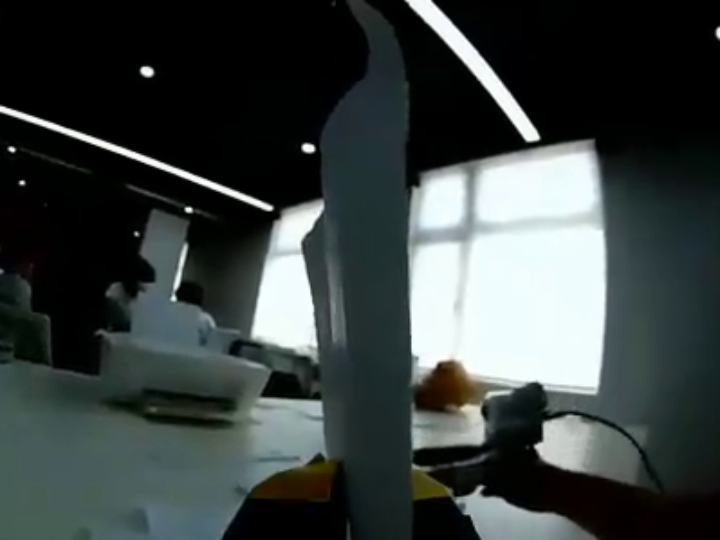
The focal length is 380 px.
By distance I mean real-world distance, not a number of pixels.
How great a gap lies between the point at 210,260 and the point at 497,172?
522.3 cm

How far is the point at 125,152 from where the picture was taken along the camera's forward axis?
11.234ft

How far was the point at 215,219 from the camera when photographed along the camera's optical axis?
6.440 m

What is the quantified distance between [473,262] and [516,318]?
0.603m

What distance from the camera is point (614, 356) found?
1.910m

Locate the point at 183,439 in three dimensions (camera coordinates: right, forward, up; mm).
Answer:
(-326, 600, -315)

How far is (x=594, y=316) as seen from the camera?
2085 millimetres

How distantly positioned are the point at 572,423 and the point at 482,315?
4.125 feet

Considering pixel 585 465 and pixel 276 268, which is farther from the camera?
pixel 276 268

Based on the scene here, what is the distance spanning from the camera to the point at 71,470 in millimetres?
324

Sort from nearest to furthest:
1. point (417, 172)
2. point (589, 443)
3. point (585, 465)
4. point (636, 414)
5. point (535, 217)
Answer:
point (585, 465) < point (589, 443) < point (636, 414) < point (535, 217) < point (417, 172)

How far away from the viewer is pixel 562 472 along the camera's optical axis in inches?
14.07

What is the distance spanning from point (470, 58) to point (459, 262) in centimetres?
165.2

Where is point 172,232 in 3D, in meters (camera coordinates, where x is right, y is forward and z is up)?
(-3.006, 5.571, 0.633)

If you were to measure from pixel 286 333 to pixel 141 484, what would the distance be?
421.8 centimetres

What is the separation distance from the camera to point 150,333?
990 mm

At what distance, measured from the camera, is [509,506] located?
50.7 centimetres

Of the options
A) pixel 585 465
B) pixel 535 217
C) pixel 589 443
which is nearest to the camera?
pixel 585 465

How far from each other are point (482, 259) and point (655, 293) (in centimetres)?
138.3

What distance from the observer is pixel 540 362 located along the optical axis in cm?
229.9

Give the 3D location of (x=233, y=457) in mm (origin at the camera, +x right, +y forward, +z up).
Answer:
(-218, 580, -327)

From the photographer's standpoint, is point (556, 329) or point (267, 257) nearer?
point (556, 329)

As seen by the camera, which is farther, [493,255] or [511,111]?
[493,255]
